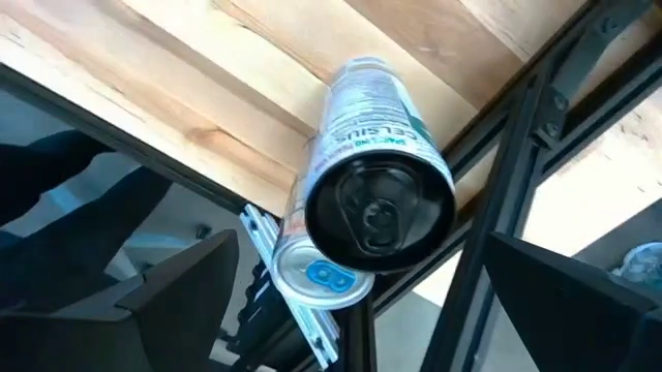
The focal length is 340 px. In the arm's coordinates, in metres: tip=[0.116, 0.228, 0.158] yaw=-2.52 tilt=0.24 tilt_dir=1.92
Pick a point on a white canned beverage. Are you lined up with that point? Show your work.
White canned beverage: at (375, 155)
Where the gripper would land: (369, 215)
Error right in the image ≈ 0.000 m
Error up in the image ≈ 0.023 m
Image right, in the arm's axes = (cos(yaw), sin(yaw)) = (cos(-2.52), sin(-2.52)) = (-0.813, -0.582)
Image up, in the arm's axes = (-sin(yaw), cos(yaw)) = (0.582, -0.813)
Move = error right · image right + error up · image up = 0.000 · (-0.813, -0.582) + 0.023 · (0.582, -0.813) = (0.013, -0.019) m
Target = tip + move = (0.116, 0.228) + (0.013, -0.019) = (0.129, 0.209) m
Length of the move = √(0.013² + (-0.019)²) = 0.023 m
Lined up (within 0.02 m)? 0.023 ≥ 0.02, so no
